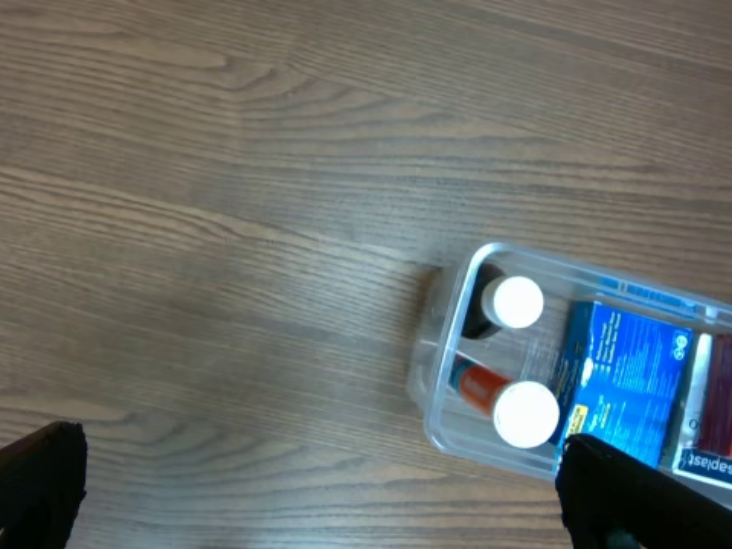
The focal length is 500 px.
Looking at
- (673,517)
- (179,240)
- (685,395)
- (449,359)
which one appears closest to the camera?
(673,517)

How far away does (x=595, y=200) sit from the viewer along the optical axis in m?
0.427

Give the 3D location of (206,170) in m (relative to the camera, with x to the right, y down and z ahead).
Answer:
(-0.123, -0.081, 0.372)

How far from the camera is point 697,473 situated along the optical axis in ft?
1.268

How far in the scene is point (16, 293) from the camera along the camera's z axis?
1.132 feet

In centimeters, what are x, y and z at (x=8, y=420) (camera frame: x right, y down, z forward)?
(-26.5, 10.8, 34.1)

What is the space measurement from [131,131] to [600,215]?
38.2 cm

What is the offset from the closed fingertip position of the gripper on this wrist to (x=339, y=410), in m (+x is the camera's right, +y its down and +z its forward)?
(-0.012, 0.072, 0.290)

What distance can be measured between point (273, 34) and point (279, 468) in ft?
1.113

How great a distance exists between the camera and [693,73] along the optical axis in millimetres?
446

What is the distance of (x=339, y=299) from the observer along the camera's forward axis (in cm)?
38.7

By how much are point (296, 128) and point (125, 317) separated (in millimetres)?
196

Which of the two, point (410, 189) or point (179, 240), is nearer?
point (179, 240)

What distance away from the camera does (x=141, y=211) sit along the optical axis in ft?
1.191

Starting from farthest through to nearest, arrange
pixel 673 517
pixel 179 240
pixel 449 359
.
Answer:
pixel 179 240, pixel 449 359, pixel 673 517

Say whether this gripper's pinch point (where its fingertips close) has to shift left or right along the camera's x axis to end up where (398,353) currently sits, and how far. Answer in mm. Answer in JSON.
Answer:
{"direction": "right", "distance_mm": 35}

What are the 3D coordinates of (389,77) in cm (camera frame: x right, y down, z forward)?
(1.8, -15.8, 40.0)

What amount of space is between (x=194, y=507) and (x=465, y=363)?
0.757 ft

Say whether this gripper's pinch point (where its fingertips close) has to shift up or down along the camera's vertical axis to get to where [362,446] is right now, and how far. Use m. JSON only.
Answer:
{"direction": "down", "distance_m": 0.100}

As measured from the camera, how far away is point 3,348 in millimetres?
342

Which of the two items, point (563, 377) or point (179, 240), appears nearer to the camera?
point (179, 240)

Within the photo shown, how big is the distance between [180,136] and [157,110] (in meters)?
0.027

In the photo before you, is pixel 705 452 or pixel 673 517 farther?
pixel 705 452

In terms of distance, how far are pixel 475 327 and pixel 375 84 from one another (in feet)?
0.680

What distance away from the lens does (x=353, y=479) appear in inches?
15.16

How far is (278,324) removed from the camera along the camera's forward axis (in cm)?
37.9

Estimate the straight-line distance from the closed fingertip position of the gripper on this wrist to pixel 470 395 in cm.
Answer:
21.7
